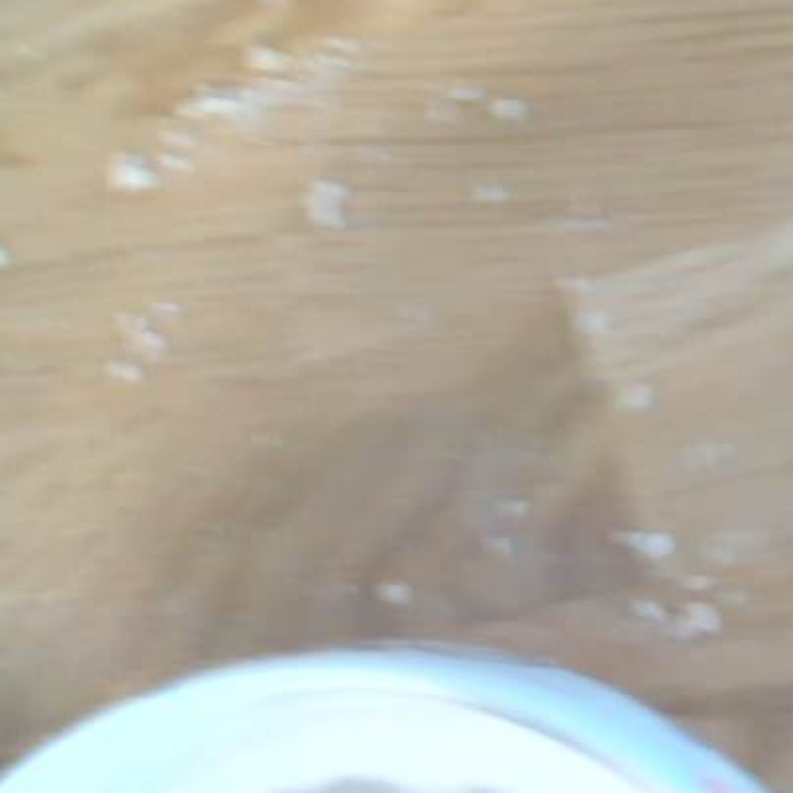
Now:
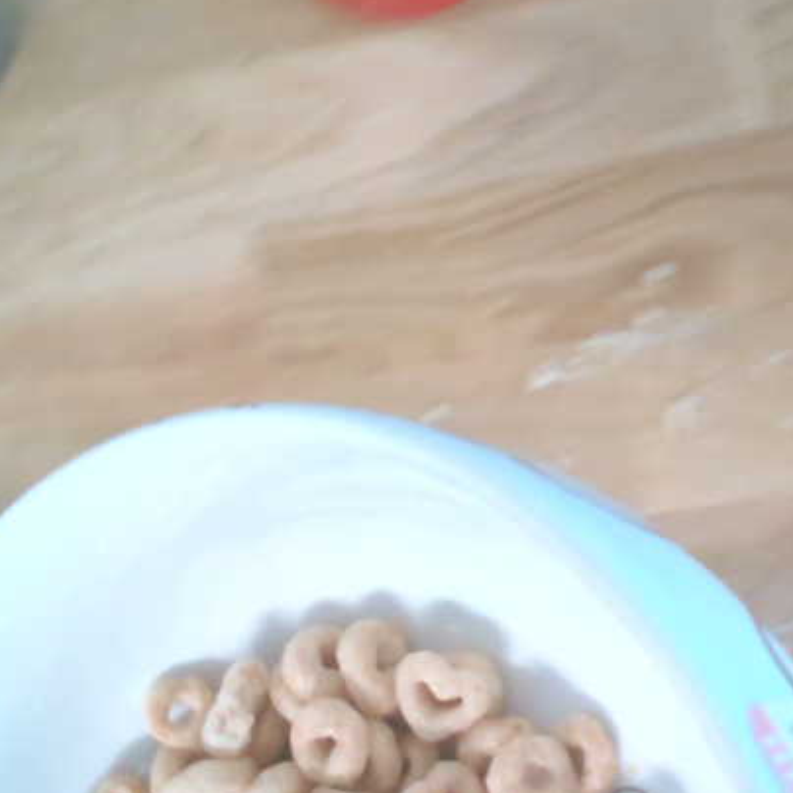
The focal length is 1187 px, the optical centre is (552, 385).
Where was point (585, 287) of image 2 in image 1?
[179, 24]
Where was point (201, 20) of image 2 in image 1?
out of view
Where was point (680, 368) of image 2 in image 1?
[323, 131]
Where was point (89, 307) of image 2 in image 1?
out of view
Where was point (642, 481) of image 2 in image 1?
[284, 311]
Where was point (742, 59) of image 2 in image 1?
out of view
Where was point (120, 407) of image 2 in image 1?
out of view
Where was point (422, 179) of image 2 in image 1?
out of view
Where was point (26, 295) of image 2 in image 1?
out of view
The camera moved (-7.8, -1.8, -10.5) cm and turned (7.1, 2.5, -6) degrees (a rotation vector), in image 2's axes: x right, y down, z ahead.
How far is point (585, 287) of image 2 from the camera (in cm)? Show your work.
Same point in image 1: (179, 24)
Lens distortion: small
Corrected for the turn = (179, 24) rotated by (-7.1, -2.5, 6) degrees = (166, 137)
Parallax in x = 166 - 585 = -419 px
Pixels from centre = 166 - 552 = -386 px
Depth = (focal length · move right - pixels from centre · move ahead) / parallax = (1187 · (-7.8) - (-386) · (-10.5)) / (-419) = (-9258.6 - 4053) / (-419) = -13311.6 / (-419) = 31.8 cm
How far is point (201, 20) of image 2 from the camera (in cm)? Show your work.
Same point in image 1: out of view, so can't triangulate
Depth by eye ≈ 35.7 cm
